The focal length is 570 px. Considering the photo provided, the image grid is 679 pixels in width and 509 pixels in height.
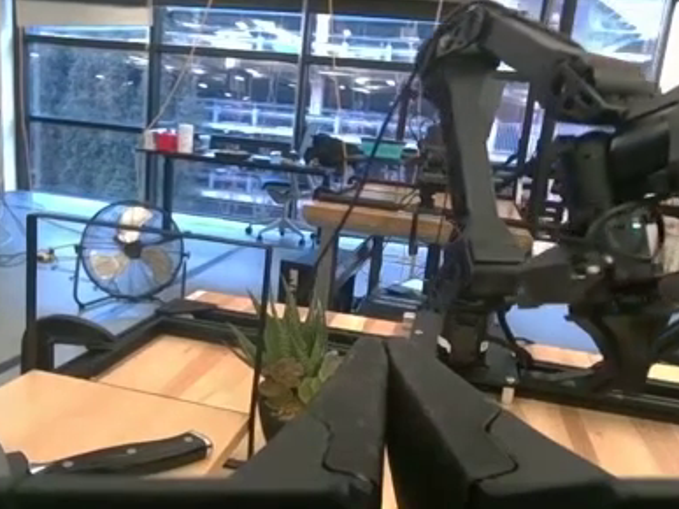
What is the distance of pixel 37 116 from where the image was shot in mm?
4892

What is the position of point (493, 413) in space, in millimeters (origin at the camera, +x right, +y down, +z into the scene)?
(20, 20, 72)

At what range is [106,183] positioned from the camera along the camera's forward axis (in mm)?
4846

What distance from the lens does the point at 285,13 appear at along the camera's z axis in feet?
14.44

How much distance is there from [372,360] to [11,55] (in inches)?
226.41

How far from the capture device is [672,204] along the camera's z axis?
1.378 ft

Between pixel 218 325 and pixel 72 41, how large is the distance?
4922 millimetres

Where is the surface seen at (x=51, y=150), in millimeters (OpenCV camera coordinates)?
(-2489, -903, 4897)

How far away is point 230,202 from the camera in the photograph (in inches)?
172.33

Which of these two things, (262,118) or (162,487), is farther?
(262,118)

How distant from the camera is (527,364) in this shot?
0.66 meters

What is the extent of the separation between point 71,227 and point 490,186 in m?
3.58

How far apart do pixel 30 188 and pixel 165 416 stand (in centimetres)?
528.2

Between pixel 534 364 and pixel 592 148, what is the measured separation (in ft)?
1.01

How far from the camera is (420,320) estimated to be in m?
0.74

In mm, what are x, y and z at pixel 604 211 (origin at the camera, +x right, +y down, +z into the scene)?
(205, -33, 438)

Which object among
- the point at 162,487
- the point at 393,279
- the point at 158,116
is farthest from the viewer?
the point at 158,116

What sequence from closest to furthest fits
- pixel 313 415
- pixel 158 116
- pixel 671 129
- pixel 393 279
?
pixel 313 415 → pixel 671 129 → pixel 393 279 → pixel 158 116

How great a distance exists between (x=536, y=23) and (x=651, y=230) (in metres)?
0.24

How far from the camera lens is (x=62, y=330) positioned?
0.59 metres

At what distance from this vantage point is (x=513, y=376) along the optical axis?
0.62 metres

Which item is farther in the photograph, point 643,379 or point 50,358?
point 50,358

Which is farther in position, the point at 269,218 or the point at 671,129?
the point at 269,218
